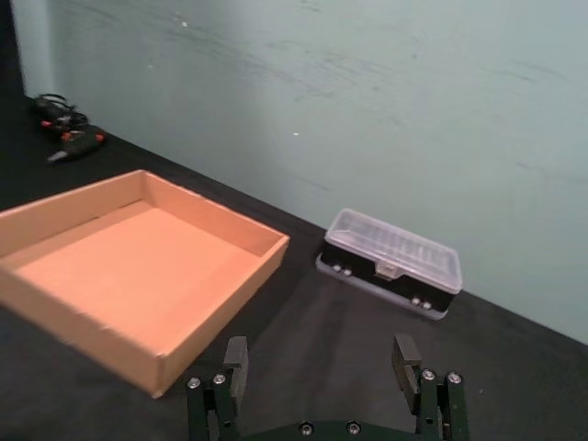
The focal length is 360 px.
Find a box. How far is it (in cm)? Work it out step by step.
Pixel: (130, 265)
Edge pixels: (34, 202), (228, 321)
Apparent size = √((228 − 34)² + (321 − 202)²) = 228 px
True size ≈ 20.6 cm
Distance = focal length × true size ÷ apparent size = 360 × 20.6 ÷ 228 = 32.5 cm
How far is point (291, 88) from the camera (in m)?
0.746
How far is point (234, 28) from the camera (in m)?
0.752
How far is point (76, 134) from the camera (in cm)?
50.9
